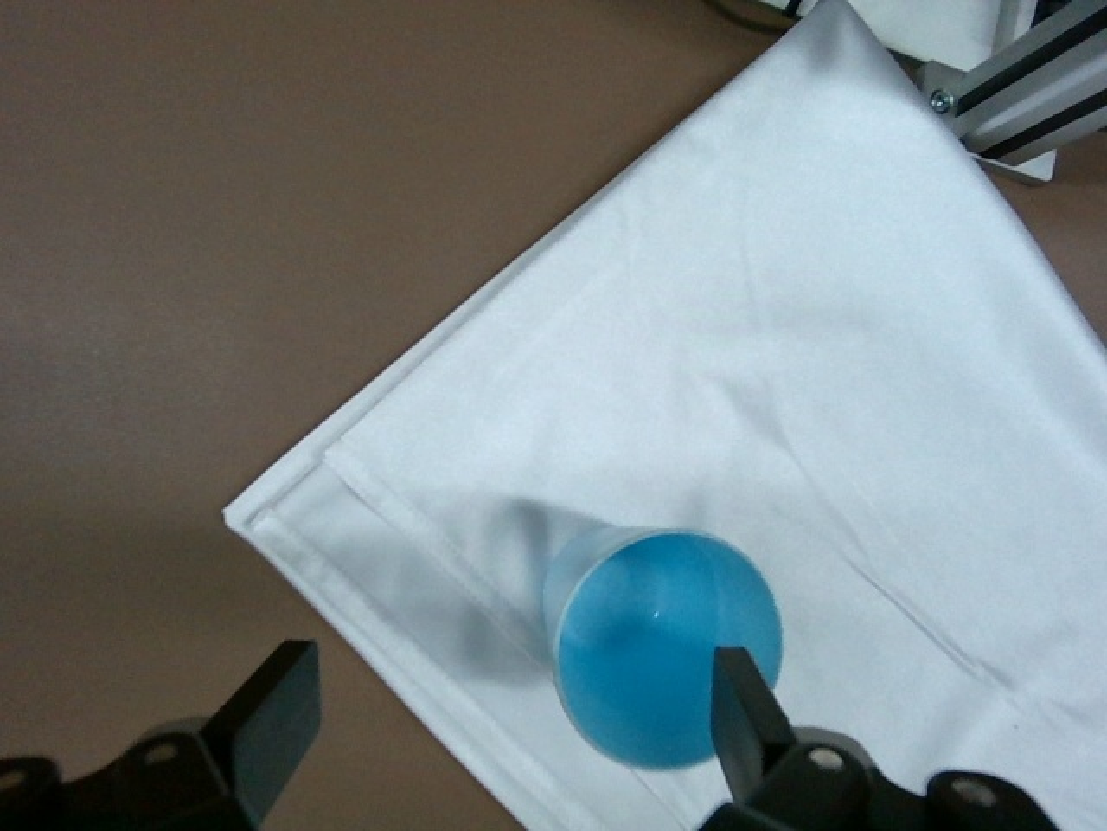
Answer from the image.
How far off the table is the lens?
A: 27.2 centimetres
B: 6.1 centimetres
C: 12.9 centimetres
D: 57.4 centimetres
A
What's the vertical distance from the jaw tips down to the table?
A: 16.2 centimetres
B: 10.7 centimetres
B
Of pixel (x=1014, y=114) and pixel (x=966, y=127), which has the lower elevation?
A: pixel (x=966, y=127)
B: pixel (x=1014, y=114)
A
